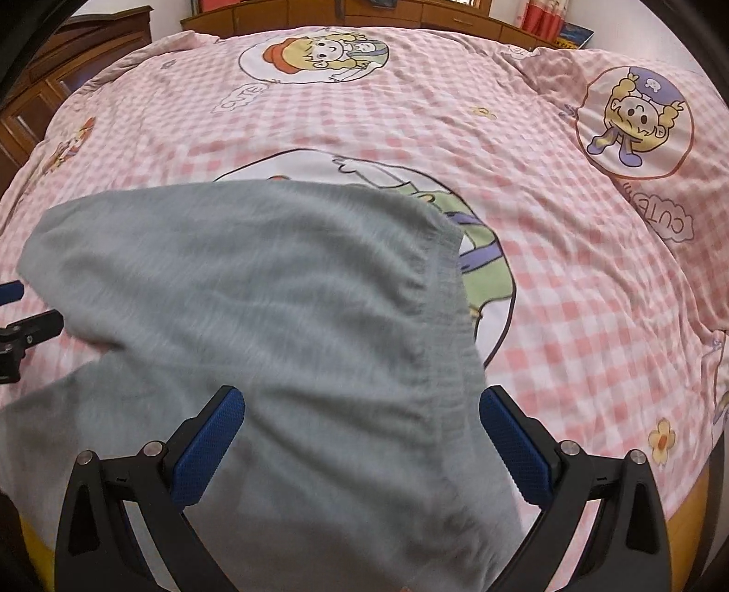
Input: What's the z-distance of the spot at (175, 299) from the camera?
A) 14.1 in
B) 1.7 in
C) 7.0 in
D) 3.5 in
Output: C)
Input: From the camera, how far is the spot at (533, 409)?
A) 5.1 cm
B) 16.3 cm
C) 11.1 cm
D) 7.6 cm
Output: B)
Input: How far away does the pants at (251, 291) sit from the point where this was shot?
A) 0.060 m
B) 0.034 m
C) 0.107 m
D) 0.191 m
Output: D)
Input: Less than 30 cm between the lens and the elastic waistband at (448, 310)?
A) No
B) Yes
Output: B)
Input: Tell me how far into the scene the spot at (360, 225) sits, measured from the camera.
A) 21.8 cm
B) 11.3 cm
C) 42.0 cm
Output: A)
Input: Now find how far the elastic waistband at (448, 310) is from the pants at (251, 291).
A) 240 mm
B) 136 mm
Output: B)
